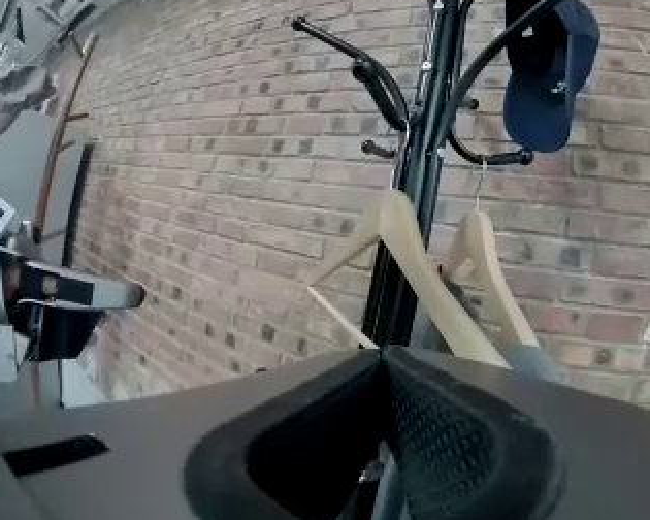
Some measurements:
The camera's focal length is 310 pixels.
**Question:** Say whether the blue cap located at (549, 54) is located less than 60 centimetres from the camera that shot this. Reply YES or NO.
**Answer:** YES

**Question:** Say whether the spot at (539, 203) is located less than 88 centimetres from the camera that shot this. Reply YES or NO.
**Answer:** YES

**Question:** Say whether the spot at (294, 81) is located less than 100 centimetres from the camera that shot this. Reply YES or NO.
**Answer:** YES

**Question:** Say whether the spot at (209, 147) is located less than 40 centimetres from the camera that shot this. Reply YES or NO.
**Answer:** NO

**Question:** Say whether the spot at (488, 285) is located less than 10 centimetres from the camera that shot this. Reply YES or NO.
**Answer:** NO

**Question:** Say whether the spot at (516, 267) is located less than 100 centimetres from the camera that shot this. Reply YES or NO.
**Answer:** YES

